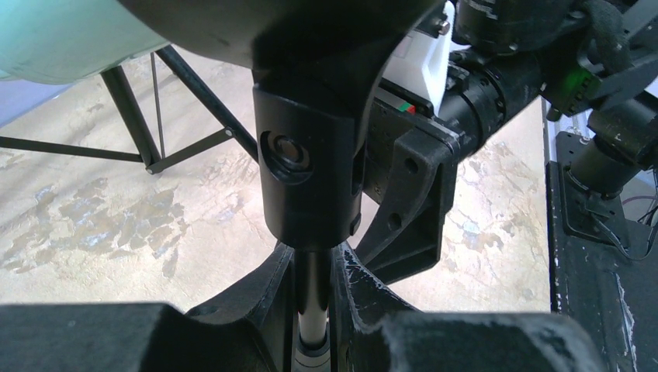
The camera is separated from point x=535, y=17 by sixteen centimetres.
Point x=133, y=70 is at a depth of fifty-five centimetres.
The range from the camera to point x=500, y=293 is thirty-four centimetres.
